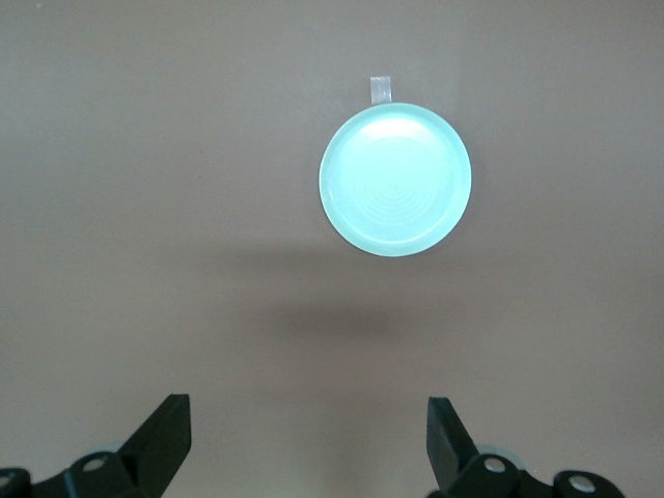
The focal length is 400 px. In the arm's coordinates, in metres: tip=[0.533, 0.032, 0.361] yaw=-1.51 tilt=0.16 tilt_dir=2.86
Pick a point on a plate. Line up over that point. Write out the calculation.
Plate: pixel (395, 166)
Where the gripper would land: (341, 235)
Error right in the image ≈ 0.067 m
Error up in the image ≈ 0.087 m
Image right, in the arm's axes = (cos(yaw), sin(yaw)) = (cos(-1.51), sin(-1.51)) = (0.061, -0.998)
Image up, in the arm's axes = (-sin(yaw), cos(yaw)) = (0.998, 0.061)
Move = error right · image right + error up · image up = 0.067 · (0.061, -0.998) + 0.087 · (0.998, 0.061) = (0.091, -0.062) m
Target = tip + move = (0.533, 0.032) + (0.091, -0.062) = (0.624, -0.030) m
Distance to move = √(0.091² + (-0.062)²) = 0.110 m
Lined up to begin with (within 0.02 m)? 0.110 ≥ 0.02, so no
